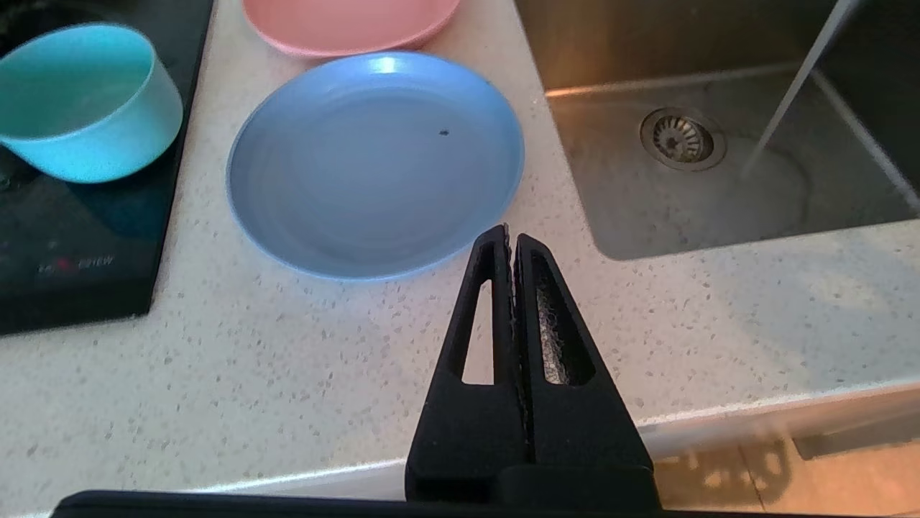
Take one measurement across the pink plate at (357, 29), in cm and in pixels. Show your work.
Actual size ≈ 15.4 cm
Edge pixels: (255, 29), (440, 29)
Size in pixels = 440 − 255 = 185 px
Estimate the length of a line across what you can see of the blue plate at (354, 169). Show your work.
Actual size ≈ 19.9 cm
Edge pixels: (228, 191), (522, 142)
Size in pixels = √((522 − 228)² + (191 − 142)²) = 298 px
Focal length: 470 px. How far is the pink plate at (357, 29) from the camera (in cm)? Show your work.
Distance from the camera = focal length × actual size ÷ size in pixels = 470 × 15.4 ÷ 185 = 39.1 cm
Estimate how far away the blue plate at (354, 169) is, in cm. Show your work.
Distance from the camera = focal length × actual size ÷ size in pixels = 470 × 19.9 ÷ 298 = 31.4 cm
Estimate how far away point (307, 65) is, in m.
0.39
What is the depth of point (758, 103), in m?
0.68
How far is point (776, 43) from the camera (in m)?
0.67
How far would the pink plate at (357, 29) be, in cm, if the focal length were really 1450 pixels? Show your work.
Distance from the camera = focal length × actual size ÷ size in pixels = 1450 × 15.4 ÷ 185 = 120.7 cm
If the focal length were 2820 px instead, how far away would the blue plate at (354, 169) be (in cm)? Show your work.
Distance from the camera = focal length × actual size ÷ size in pixels = 2820 × 19.9 ÷ 298 = 188.3 cm
